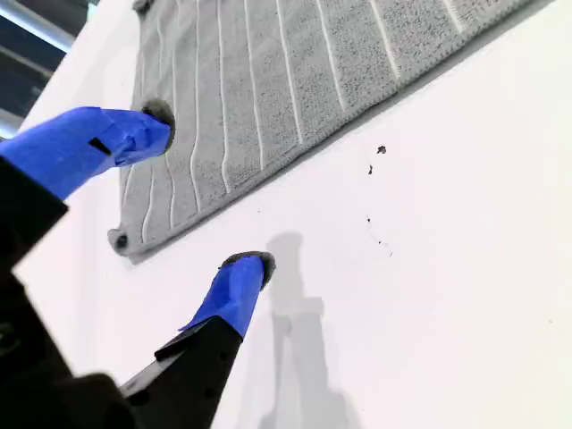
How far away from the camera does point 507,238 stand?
3.98 inches

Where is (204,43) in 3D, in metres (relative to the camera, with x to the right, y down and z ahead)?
(-0.052, -0.104, 0.247)

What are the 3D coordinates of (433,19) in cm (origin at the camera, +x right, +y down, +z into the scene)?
(4.8, -6.6, 13.7)

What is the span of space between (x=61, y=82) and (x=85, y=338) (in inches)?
14.75

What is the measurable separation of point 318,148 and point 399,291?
0.066 meters

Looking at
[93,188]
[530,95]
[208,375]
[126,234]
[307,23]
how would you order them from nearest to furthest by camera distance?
[208,375] < [530,95] < [307,23] < [126,234] < [93,188]

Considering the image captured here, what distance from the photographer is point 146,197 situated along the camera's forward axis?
0.240 metres

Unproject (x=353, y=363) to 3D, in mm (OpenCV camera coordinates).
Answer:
(19, 44, 119)

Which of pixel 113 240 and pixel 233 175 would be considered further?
pixel 113 240

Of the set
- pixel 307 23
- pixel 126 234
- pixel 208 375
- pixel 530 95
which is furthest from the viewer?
pixel 126 234

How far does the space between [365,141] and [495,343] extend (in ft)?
0.249

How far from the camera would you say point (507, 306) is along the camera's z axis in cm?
9.7

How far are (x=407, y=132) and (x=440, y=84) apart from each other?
0.018m

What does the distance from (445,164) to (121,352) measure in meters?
0.181

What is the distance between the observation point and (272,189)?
0.553 ft

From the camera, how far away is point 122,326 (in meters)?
0.215

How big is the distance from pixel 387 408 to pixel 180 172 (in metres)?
0.162

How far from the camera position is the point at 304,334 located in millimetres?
134

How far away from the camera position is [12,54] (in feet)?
5.425

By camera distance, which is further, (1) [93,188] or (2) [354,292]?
(1) [93,188]

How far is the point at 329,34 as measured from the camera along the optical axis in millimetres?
171

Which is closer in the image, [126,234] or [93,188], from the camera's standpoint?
[126,234]

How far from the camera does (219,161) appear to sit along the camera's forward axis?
199mm
